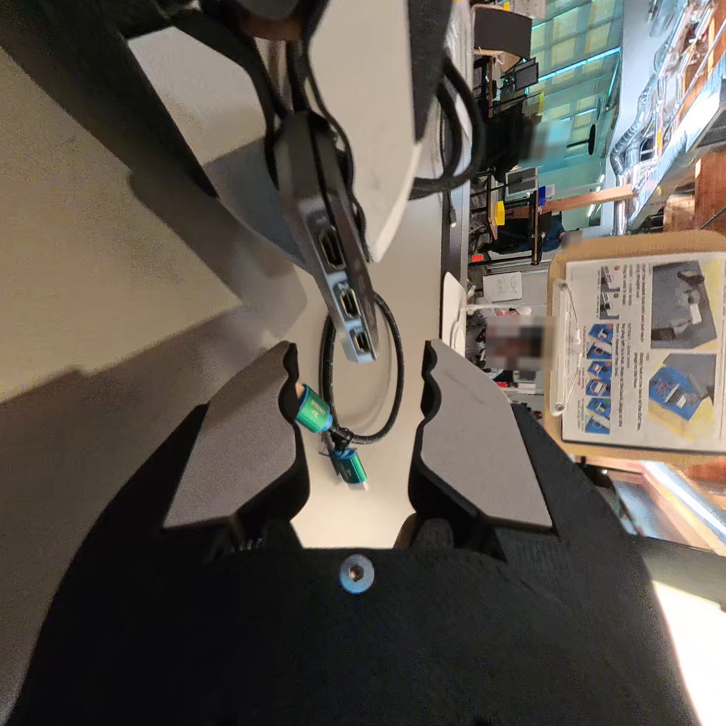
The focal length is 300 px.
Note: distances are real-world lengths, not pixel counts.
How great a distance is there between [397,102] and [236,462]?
0.11 m

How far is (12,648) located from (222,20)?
0.19 m

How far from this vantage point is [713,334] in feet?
1.42

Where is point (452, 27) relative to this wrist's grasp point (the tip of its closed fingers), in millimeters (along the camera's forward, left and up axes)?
(322, -138, 505)

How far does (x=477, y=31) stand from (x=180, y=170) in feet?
10.16

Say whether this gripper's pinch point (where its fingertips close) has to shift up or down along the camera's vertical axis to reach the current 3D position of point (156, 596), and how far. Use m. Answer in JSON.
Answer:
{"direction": "down", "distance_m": 0.047}

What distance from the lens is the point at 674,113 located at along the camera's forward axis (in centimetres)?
457.3

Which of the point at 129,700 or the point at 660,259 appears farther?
the point at 660,259

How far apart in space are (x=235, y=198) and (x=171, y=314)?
53 mm

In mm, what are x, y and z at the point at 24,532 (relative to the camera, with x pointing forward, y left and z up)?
(90, 99, -50)

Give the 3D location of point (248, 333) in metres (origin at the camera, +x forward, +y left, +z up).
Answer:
(0.157, 0.059, 0.015)

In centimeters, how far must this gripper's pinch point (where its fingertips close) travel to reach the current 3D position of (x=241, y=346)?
6.1

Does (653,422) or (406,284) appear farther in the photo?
(653,422)

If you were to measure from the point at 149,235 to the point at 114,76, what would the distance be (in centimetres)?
4.9

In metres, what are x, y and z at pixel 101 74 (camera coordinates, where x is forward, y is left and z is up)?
(0.079, 0.068, 0.075)

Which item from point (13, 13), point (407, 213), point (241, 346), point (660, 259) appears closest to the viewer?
point (13, 13)

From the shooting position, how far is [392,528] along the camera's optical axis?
0.32 metres

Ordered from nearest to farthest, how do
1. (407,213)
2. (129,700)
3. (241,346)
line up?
1. (129,700)
2. (241,346)
3. (407,213)

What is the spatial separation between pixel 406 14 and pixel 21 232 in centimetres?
12.0

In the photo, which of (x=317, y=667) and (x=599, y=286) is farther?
(x=599, y=286)

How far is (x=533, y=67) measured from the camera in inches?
172.94

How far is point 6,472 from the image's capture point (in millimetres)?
86

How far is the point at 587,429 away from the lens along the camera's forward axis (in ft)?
1.56

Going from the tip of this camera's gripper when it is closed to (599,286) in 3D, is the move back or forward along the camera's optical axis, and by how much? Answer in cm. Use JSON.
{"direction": "forward", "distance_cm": 32.6}

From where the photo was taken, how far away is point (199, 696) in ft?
0.13

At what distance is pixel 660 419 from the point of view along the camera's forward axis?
44.8 centimetres

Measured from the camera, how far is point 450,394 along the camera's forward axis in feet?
0.31
